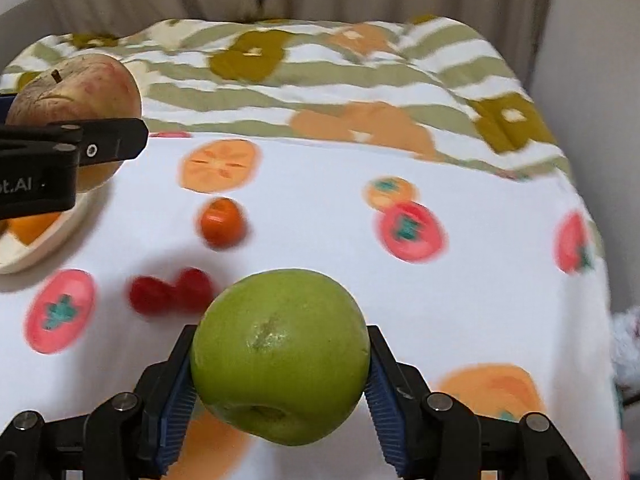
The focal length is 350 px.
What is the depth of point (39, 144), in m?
0.086
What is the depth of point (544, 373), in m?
0.181
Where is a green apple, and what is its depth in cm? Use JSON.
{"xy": [278, 355], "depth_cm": 8.1}
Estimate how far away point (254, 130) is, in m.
0.661
